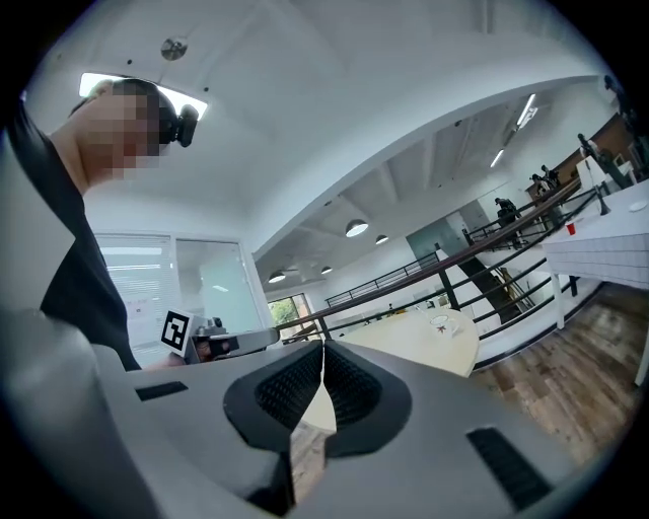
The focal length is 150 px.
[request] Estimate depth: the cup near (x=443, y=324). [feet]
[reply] The cup near (x=443, y=324) sits about 1.5 ft away.
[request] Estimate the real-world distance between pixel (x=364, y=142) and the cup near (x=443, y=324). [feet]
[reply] About 5.7 ft, straight-line.
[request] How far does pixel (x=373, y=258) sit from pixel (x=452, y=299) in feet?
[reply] It comes to 20.8 ft.
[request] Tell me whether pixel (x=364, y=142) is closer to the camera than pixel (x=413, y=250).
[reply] yes
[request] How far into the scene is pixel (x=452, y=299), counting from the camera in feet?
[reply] Somewhere near 3.3 ft.
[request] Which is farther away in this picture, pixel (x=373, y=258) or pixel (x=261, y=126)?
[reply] It would be pixel (x=373, y=258).
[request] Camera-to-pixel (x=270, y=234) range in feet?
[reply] Roughly 6.7 ft from the viewpoint.
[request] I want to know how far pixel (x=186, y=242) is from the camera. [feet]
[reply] I'd estimate 4.8 ft.
